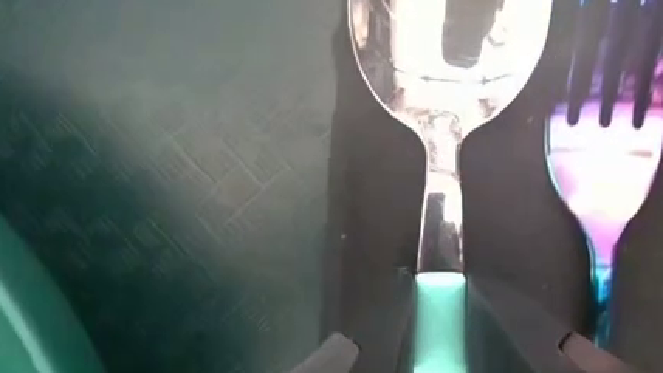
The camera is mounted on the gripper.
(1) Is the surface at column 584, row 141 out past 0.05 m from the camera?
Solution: Yes
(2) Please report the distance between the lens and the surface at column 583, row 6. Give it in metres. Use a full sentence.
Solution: Relative to the camera, the surface at column 583, row 6 sits at a depth of 0.092 m.
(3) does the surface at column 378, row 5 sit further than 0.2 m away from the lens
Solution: No
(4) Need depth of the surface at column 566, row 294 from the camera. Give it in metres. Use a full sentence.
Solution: Relative to the camera, the surface at column 566, row 294 sits at a depth of 0.097 m.
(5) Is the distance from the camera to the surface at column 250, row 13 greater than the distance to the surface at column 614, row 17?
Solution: Yes
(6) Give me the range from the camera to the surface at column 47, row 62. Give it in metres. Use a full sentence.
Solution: The camera is separated from the surface at column 47, row 62 by 0.126 m.
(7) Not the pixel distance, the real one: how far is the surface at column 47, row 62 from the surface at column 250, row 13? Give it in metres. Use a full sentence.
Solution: From the surface at column 47, row 62 to the surface at column 250, row 13 it is 0.051 m.
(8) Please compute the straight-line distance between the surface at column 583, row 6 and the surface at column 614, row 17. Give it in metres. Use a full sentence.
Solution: The surface at column 583, row 6 and the surface at column 614, row 17 are 0.006 m apart.
